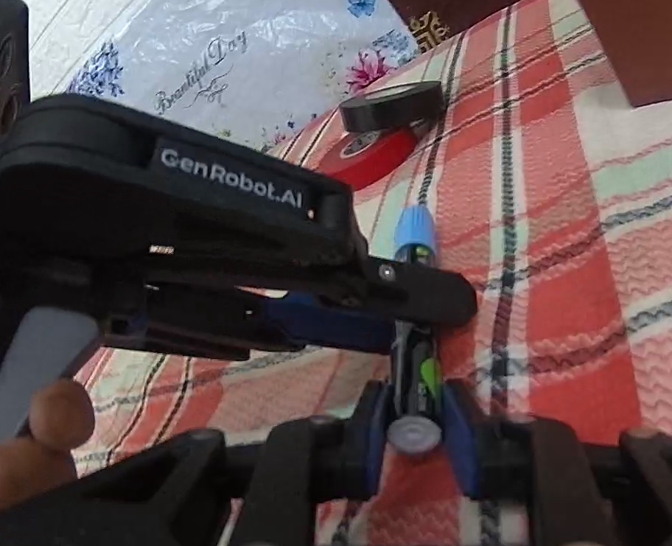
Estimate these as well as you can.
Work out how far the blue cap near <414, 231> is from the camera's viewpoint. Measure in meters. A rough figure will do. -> The image puts the blue cap near <414, 231> at a depth of 0.22 m.
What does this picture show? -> Black gripper arms are holding a small dark tube with a blue cap over a striped cloth, with rolls of tape and a flowered plastic sheet behind.
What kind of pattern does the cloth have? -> Plaid stripes
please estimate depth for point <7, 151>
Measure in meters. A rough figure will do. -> Point <7, 151> is at a depth of 0.10 m.
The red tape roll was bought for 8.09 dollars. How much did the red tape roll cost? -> 8.09 dollars
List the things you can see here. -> Black gripper arms, a dark tube with a blue cap, a black tape roll, a red tape roll, a striped cloth, a flowered plastic sheet, brown box-like objects and part of a hand.
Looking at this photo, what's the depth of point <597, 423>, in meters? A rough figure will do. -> The range from the camera to point <597, 423> is 0.12 m.
